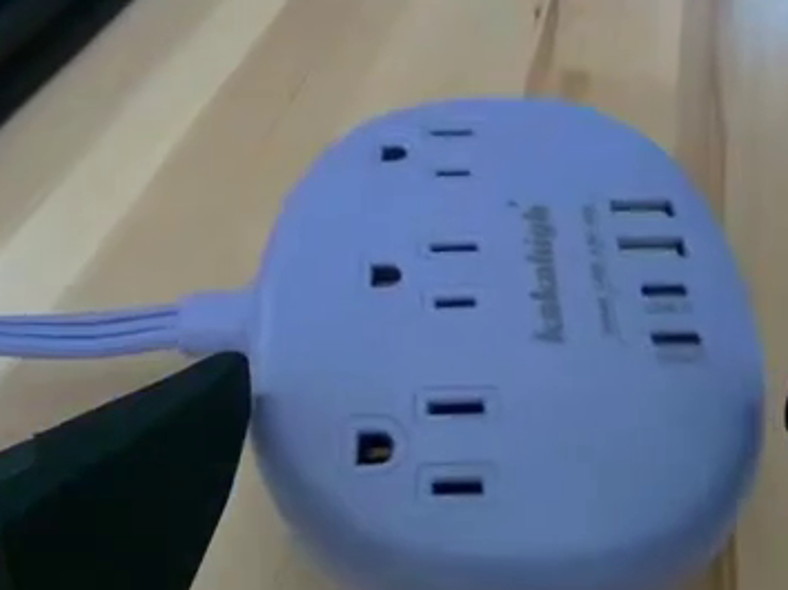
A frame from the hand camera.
How much more must the gripper move forward for its fingers to be level with the lavender oval power strip at (x=508, y=335) (mm)? Format: JSON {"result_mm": 8}
State the up/down offset of the lavender oval power strip at (x=508, y=335) from the gripper's pointing line in the gripper's own frame. Report lengths in mm. Format: JSON Use signs: + is up. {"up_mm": 6}
Give me the side offset to the lavender oval power strip at (x=508, y=335), measured from the fingertips. Report lengths in mm. Format: JSON Use signs: + is right. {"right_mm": -2}
